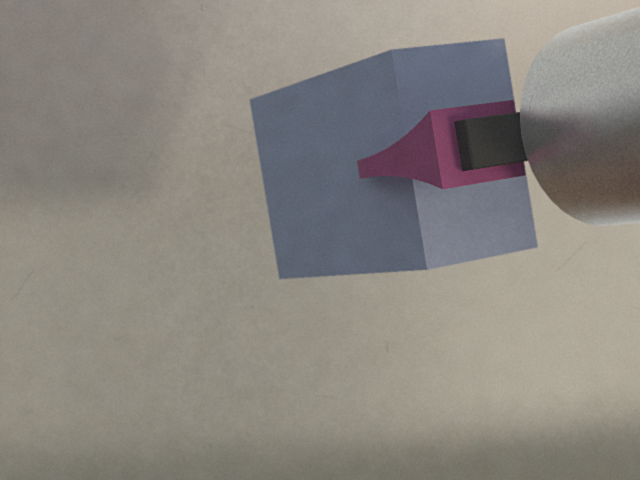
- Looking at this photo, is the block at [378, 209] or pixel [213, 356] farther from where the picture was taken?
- Probably pixel [213, 356].
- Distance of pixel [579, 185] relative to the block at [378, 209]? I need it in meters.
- About 0.108 m apart.
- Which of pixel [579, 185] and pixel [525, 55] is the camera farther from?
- Pixel [525, 55] is more distant.
